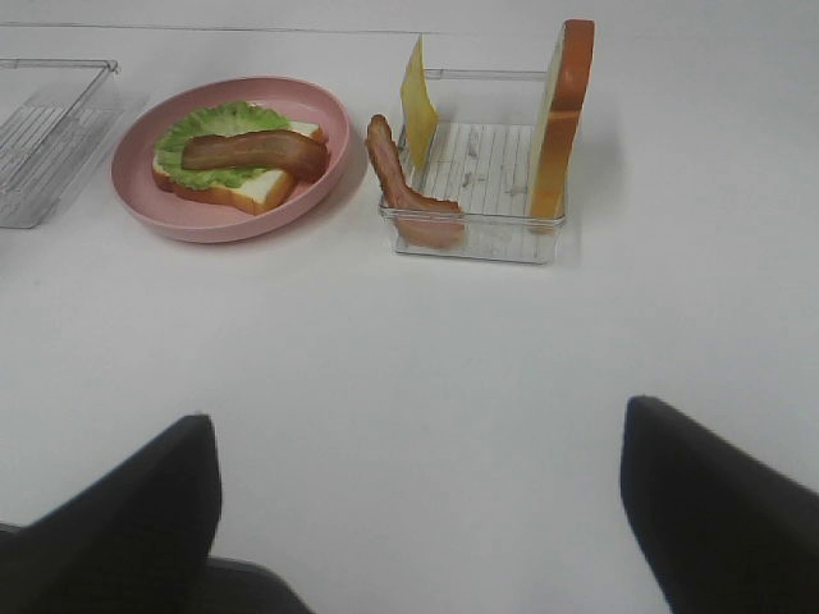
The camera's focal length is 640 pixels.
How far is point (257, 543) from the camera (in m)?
0.355
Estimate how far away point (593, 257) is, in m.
0.475
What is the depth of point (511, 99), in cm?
57.4
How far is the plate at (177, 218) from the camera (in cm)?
52.8
